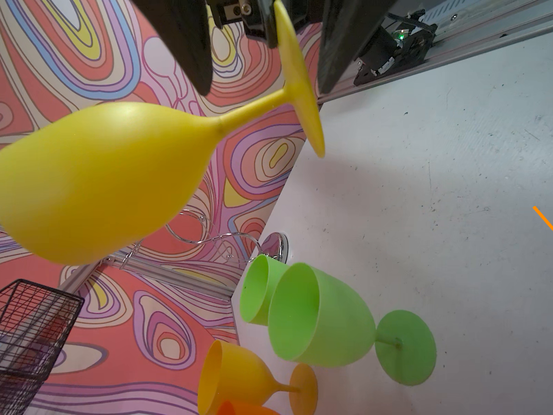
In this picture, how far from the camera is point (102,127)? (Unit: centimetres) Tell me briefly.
12.0 centimetres, roughly.
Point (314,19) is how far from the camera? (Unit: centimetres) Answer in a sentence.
I'd estimate 18.0 centimetres.
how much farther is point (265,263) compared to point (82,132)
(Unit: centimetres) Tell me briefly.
Approximately 21.6 centimetres.
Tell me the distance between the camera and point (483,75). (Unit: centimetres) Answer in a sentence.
The depth is 33.1 centimetres.
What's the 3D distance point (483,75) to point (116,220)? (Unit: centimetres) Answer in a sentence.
It's about 45.8 centimetres.
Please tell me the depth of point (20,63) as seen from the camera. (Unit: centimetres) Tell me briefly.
About 56.2 centimetres from the camera.
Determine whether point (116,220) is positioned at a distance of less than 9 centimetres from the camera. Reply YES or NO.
NO
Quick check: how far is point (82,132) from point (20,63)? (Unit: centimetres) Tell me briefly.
Roughly 76.2 centimetres.
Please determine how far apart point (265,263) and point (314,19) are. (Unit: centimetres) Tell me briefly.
About 26.4 centimetres apart.
